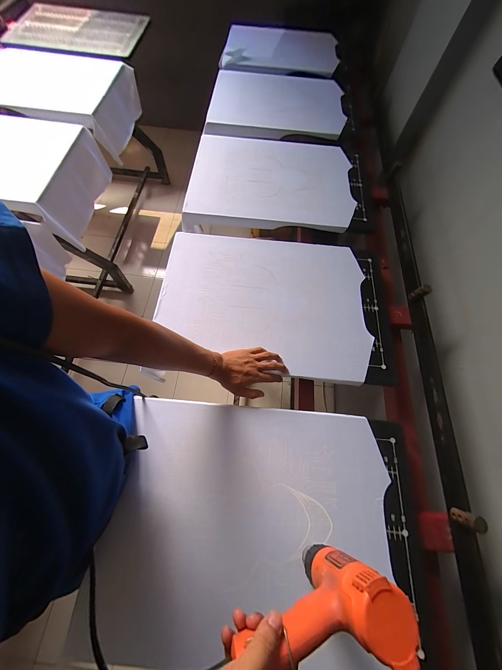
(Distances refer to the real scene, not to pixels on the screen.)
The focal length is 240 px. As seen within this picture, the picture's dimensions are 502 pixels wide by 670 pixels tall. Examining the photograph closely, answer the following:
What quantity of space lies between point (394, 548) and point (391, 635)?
0.868 ft

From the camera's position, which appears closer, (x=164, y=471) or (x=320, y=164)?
(x=164, y=471)

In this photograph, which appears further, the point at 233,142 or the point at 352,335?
the point at 233,142

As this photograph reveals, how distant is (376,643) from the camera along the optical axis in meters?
0.227

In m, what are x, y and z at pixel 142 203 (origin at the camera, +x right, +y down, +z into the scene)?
(-1.004, -1.209, 2.211)

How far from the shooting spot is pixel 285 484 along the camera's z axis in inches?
18.85

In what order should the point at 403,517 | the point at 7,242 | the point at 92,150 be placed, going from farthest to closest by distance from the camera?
1. the point at 92,150
2. the point at 403,517
3. the point at 7,242

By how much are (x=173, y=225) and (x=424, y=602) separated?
7.449ft

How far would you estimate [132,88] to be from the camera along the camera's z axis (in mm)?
1141

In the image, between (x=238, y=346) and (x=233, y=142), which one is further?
(x=233, y=142)

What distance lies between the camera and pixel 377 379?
57.2 cm

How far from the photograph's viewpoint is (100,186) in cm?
108.2

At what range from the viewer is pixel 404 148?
0.889 meters

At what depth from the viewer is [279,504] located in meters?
0.464

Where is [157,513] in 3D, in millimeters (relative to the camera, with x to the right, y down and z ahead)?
(-176, 337, 452)

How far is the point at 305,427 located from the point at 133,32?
2.363 m

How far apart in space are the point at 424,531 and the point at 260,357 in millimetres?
473

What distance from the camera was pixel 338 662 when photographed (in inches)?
15.61

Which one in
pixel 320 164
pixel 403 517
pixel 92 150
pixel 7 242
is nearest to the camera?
pixel 7 242

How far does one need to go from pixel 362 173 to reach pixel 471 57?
1.166 feet

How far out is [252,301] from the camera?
0.631m

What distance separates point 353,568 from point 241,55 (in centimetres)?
184.0

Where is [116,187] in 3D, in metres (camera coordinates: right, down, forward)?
(-1.176, -1.295, 2.099)
